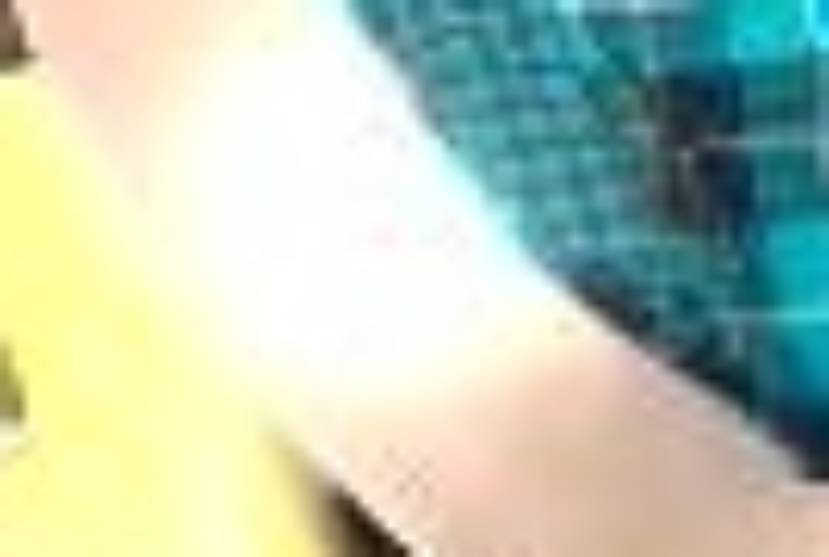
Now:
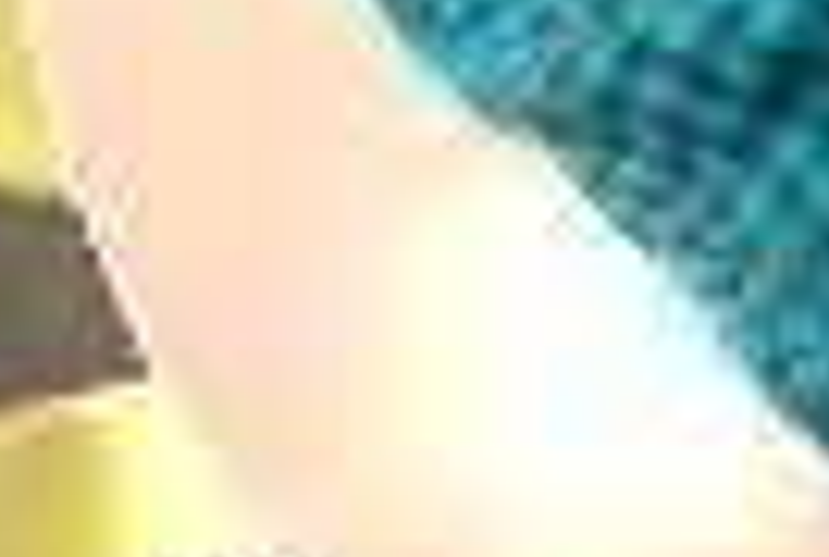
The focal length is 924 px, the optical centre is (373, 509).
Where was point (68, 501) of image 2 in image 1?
out of view
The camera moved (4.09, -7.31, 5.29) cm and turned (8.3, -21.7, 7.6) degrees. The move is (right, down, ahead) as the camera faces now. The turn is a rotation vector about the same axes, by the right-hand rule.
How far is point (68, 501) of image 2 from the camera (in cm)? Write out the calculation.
Match in image 1: out of view, so can't triangulate
Estimated depth ≈ 74.9 cm
